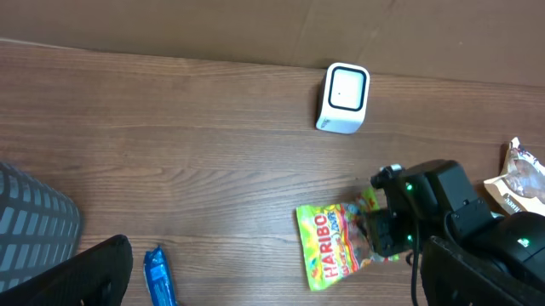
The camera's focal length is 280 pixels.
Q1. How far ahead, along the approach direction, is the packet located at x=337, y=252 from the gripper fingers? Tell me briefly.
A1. Estimated 303 mm.

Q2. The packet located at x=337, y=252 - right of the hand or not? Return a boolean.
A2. true

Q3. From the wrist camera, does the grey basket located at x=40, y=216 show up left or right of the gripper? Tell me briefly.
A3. Should be left.

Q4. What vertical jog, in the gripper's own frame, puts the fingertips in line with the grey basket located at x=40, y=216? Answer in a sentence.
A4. You'd move 142 mm down.

